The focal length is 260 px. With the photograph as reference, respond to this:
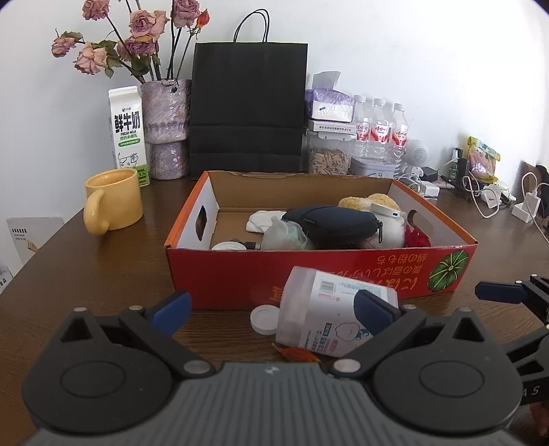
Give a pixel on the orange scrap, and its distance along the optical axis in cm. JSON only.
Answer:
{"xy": [297, 353], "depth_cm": 18.0}

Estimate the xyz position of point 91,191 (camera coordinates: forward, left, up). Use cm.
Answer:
(31.0, 27.2, 5.6)

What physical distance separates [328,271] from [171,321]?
0.460ft

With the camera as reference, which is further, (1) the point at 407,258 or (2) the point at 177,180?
(2) the point at 177,180

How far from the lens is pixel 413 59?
54.5cm

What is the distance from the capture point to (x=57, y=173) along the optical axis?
24.35 inches

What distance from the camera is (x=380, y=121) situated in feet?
1.99

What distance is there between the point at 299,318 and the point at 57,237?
0.41m

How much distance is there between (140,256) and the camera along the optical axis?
299 millimetres

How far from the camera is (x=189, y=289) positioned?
0.21 metres

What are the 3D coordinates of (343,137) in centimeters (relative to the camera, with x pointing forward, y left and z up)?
(52.8, -15.6, 20.2)

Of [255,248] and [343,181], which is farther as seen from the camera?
[343,181]

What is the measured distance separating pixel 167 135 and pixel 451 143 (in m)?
0.85

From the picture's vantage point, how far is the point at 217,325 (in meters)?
0.21

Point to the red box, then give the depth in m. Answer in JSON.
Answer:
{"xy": [240, 277], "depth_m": 0.208}

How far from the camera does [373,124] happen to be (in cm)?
60.6

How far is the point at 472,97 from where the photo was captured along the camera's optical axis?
591 mm

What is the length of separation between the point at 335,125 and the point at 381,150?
212mm

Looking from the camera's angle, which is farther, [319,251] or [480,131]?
[480,131]
